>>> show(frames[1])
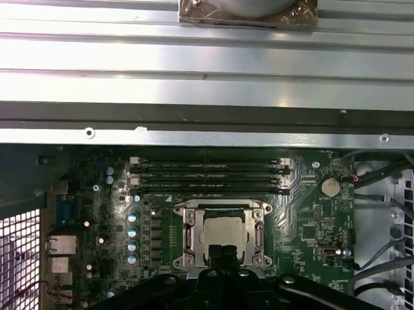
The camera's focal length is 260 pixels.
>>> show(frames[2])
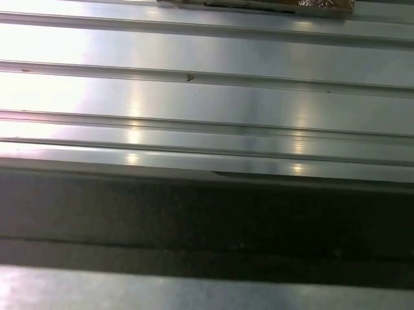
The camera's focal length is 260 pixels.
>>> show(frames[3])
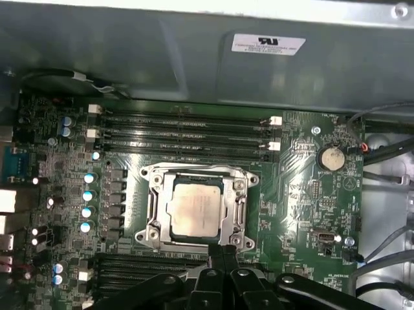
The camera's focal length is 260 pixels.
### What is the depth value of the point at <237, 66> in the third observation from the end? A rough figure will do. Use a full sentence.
The point at <237, 66> in the third observation from the end appears at a camera distance of 12 inches.

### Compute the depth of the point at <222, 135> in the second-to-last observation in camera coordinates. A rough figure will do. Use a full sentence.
As far as I can tell, the point at <222, 135> in the second-to-last observation is 8 inches from the camera.

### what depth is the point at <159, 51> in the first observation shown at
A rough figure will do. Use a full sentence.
The z-distance from the camera to the point at <159, 51> in the first observation shown is 11 inches.

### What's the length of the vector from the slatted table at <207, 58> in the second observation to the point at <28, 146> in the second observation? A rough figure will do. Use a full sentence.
In the real scene, the slatted table at <207, 58> in the second observation and the point at <28, 146> in the second observation are separated by 7 inches, point to point.

